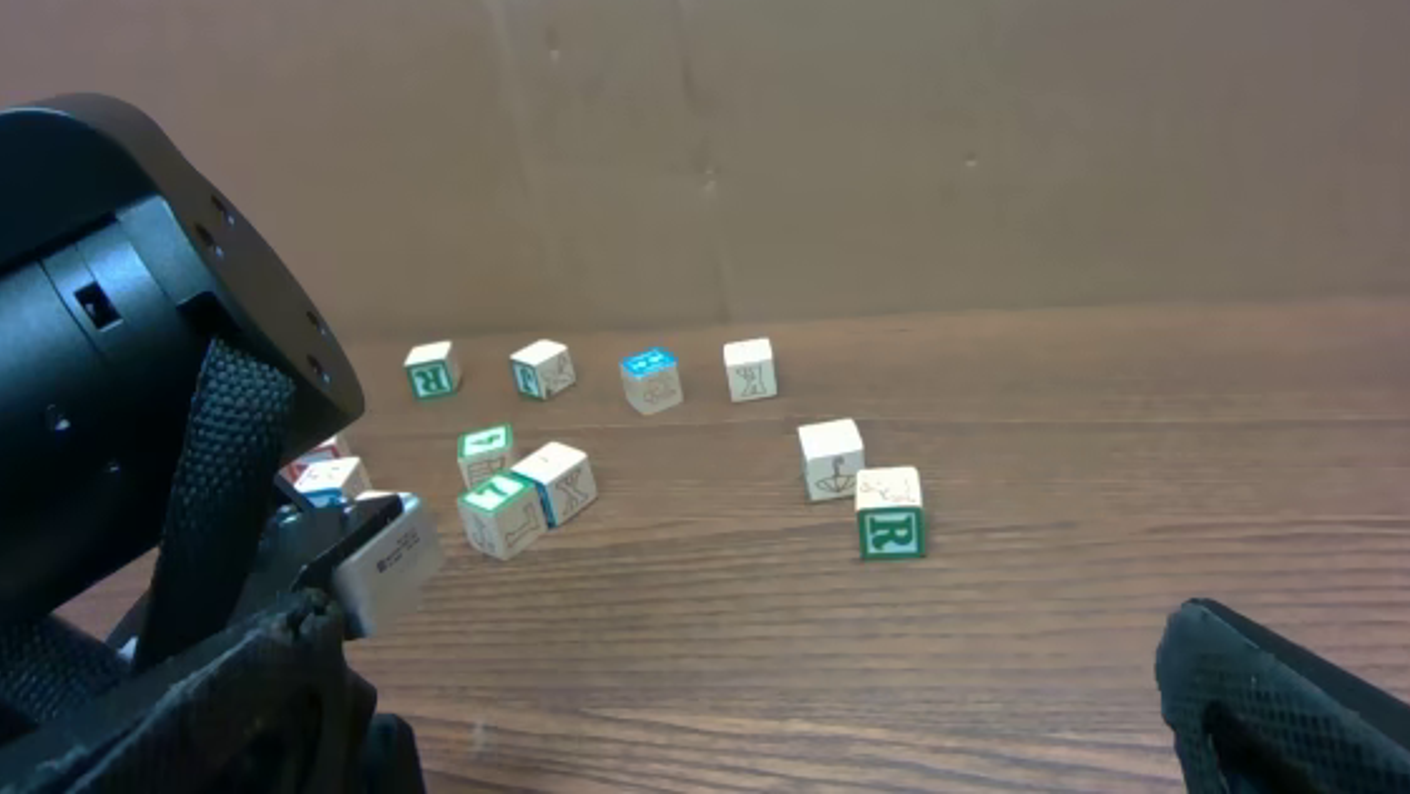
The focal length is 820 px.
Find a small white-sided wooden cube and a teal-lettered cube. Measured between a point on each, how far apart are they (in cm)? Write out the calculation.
Small white-sided wooden cube: pixel (833, 443), depth ≈ 41.9 cm
Teal-lettered cube: pixel (888, 483), depth ≈ 38.1 cm
Difference across the image ≈ 2.7 cm
Depth difference = 41.9 - 38.1 = 3.8 cm
Straight-line distance = √(difference across the image² + depth difference²) = √(2.7² + 3.8²) = 4.7 cm
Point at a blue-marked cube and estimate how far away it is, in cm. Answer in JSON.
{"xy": [654, 390], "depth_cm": 53.4}
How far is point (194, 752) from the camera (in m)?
0.068
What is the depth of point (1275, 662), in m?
0.076
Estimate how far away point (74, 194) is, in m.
0.120
